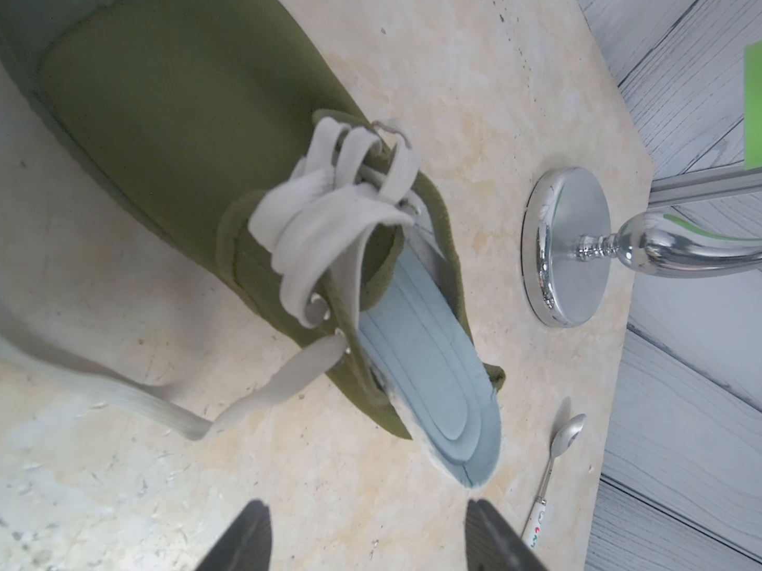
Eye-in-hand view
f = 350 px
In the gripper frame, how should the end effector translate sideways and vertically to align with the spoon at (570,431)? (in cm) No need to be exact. 23 cm right / 19 cm down
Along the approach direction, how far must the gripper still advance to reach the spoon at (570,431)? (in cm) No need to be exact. 22 cm
